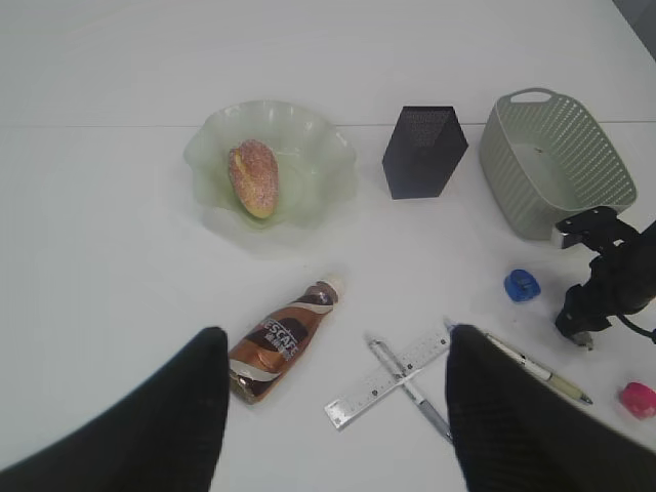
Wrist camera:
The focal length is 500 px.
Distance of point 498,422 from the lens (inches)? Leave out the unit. 3.5
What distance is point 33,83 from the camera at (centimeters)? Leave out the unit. 71.3
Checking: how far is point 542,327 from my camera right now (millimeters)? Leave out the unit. 636
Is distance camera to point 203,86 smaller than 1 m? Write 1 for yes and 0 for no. 1
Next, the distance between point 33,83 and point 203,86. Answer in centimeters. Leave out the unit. 23.1
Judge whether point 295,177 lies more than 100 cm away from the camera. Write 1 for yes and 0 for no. 0
